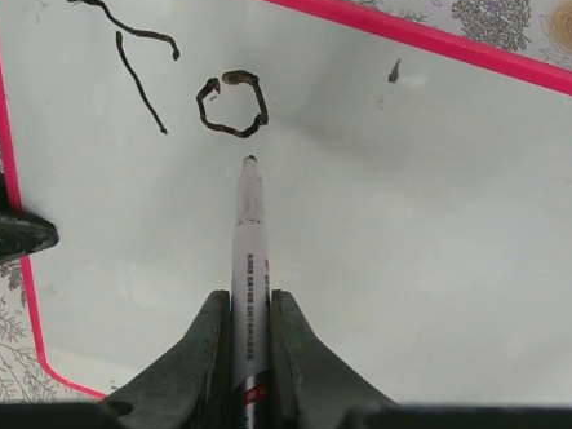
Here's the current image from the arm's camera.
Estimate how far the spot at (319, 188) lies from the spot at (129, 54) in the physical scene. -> 0.084 meters
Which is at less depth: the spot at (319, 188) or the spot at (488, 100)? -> the spot at (488, 100)
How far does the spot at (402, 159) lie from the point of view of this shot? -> 0.199 meters
